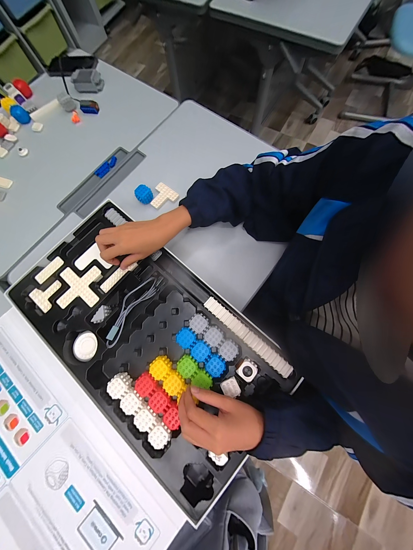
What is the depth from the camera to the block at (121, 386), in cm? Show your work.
Edges: (108, 395), (130, 376)
Actual size across the line of sight ≈ 5.5 cm
Size in the image = √((130 − 108)² + (395 − 376)²) = 29 px
Focal length ≈ 180 px
Depth = focal length × actual size ÷ size in the image = 180 × 5.5 ÷ 29 = 34.1 cm
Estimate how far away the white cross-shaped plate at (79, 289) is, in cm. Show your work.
Edges: (59, 276), (102, 276)
Actual size across the line of sight ≈ 8.8 cm
Size in the image = 102 − 59 = 43 px
Depth = focal length × actual size ÷ size in the image = 180 × 8.8 ÷ 43 = 36.8 cm
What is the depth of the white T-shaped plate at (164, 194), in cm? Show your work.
Edges: (170, 188), (155, 208)
Actual size across the line of sight ≈ 6.5 cm
Size in the image = √((170 − 155)² + (208 − 188)²) = 25 px
Depth = focal length × actual size ÷ size in the image = 180 × 6.5 ÷ 25 = 46.8 cm
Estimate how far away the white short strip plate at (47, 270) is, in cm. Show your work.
Edges: (37, 281), (61, 259)
Actual size across the line of sight ≈ 7.1 cm
Size in the image = √((61 − 37)² + (281 − 259)²) = 33 px
Depth = focal length × actual size ÷ size in the image = 180 × 7.1 ÷ 33 = 38.7 cm
